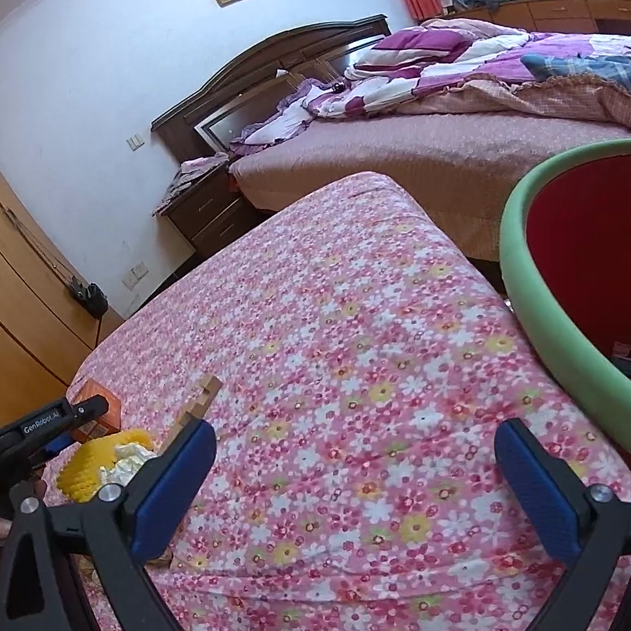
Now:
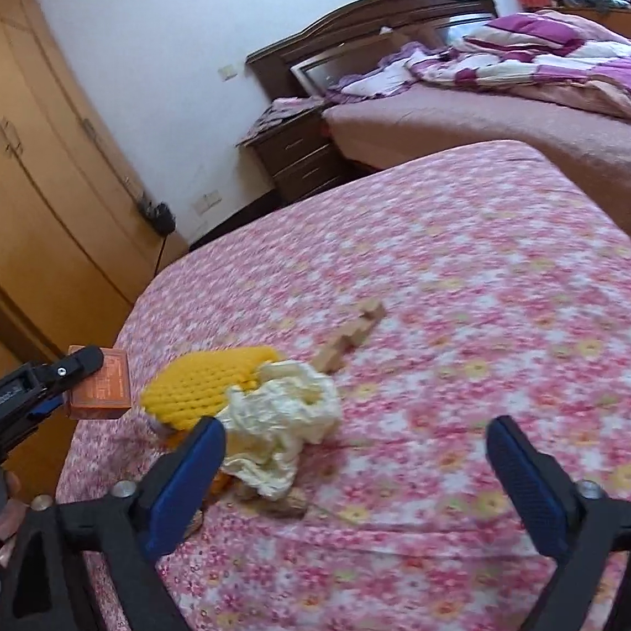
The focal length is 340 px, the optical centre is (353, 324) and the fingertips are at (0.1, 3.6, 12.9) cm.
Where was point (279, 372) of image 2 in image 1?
[126, 452]
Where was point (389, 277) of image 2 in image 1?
[228, 349]
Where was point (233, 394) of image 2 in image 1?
[101, 473]
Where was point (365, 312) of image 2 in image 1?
[203, 387]
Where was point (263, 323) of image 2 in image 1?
[144, 405]
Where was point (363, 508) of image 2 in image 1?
[204, 557]
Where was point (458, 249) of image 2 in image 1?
[284, 309]
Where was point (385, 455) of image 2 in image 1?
[214, 512]
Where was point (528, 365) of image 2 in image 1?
[321, 420]
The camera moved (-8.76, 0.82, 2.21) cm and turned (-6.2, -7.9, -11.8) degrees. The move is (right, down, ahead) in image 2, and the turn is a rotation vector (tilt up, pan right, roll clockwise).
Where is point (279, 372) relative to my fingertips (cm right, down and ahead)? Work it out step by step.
Match in image 1: (126, 452)
Lens distortion: too large to triangulate
Estimated depth ≈ 15.8 cm
Right of the camera = (x - centre x) * depth / focal length = (279 - 353) * 15.8 / 340 = -3.4 cm
Down from the camera = (y - centre y) * depth / focal length = (372 - 324) * 15.8 / 340 = 2.2 cm
Offset = (right, down, depth) - fingertips = (-3.4, 2.2, 15.8) - (0.1, 3.6, 12.9) = (-3.5, -1.4, 2.9) cm
Between the fingers? no
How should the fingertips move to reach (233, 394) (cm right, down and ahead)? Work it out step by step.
Match in image 1: (101, 473)
Lens distortion: too large to triangulate
Estimated depth ≈ 15.8 cm
Right of the camera ≈ -5.9 cm
Down from the camera ≈ 3.5 cm
Offset = (right, down, depth) - fingertips = (-5.9, 3.5, 15.8) - (0.1, 3.6, 12.9) = (-6.0, -0.1, 2.9) cm
Between the fingers? no
